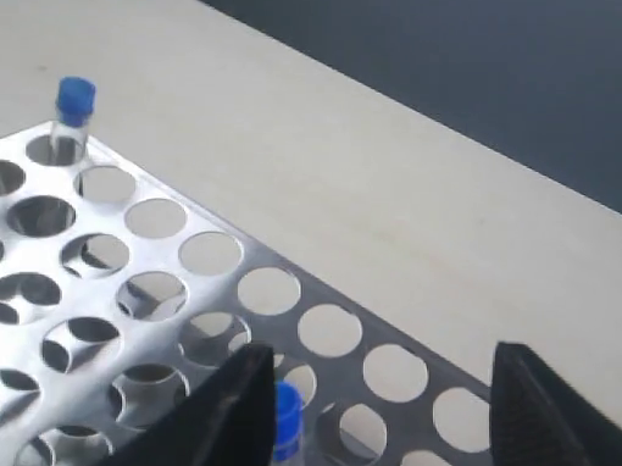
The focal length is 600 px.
The axial distance from the jaws to the rack at [240, 270] is 9.2 cm.
The side of the gripper that the rack at [240, 270] is on is the left.
